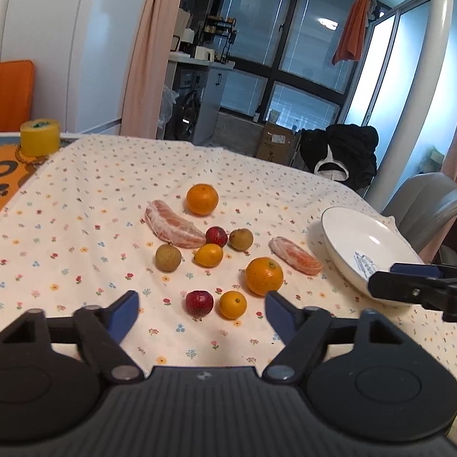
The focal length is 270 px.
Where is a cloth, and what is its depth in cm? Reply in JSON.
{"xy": [351, 43], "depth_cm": 141.8}
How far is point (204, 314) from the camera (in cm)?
22.3
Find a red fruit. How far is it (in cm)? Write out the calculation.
Pixel: (198, 300)
Edges: (185, 303), (213, 303)
Size in the image = 213 - 185 = 28 px
Real size ~ 2.4 cm
Depth = focal length * real size / size in the image = 270 * 2.4 / 28 = 23.1 cm
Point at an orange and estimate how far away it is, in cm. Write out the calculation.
Pixel: (264, 273)
Edges: (246, 283), (281, 268)
Size in the image = sqrt((281 - 246)**2 + (283 - 268)**2) = 38 px
Real size ~ 3.8 cm
Depth = focal length * real size / size in the image = 270 * 3.8 / 38 = 27.0 cm
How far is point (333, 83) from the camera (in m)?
2.21
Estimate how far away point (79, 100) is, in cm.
80.3
